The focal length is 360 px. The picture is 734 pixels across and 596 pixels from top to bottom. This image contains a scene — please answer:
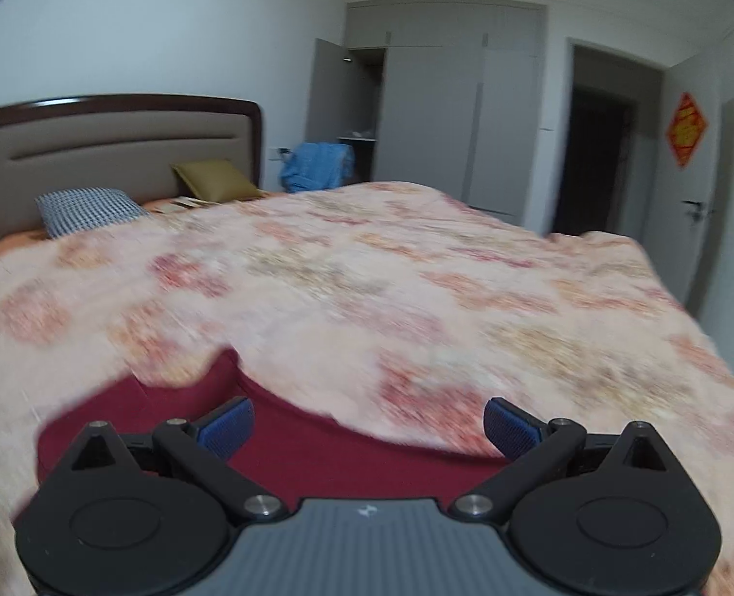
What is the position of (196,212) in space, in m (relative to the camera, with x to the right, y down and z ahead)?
(-0.537, -0.273, 1.033)

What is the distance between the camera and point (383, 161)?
296.3cm

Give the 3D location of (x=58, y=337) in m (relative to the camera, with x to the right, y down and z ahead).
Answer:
(-0.415, 0.048, 0.354)

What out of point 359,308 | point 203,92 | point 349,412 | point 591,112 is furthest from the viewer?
point 591,112

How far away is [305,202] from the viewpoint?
4.521ft

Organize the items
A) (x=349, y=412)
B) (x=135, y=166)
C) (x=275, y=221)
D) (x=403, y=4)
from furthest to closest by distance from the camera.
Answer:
(x=403, y=4), (x=135, y=166), (x=275, y=221), (x=349, y=412)

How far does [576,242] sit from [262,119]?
77.34 inches

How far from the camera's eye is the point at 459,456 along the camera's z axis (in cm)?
26.0

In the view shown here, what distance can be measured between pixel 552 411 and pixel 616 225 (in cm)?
407.4

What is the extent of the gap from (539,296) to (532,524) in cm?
70.2

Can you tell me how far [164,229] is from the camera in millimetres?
838

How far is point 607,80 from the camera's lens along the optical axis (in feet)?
8.38

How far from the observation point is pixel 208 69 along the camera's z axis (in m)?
1.80

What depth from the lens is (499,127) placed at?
8.023ft

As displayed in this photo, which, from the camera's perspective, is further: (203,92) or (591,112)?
(591,112)

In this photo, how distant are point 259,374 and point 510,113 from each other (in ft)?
9.13

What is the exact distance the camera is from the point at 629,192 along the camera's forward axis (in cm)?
305.3

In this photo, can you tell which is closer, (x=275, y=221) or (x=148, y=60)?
(x=275, y=221)

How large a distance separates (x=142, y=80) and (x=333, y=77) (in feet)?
6.12

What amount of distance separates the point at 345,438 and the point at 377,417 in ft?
0.21

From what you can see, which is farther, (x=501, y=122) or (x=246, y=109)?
(x=501, y=122)

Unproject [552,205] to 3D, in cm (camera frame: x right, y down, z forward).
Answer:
(142.9, -72.5, 248.6)

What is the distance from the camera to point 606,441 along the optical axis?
75mm
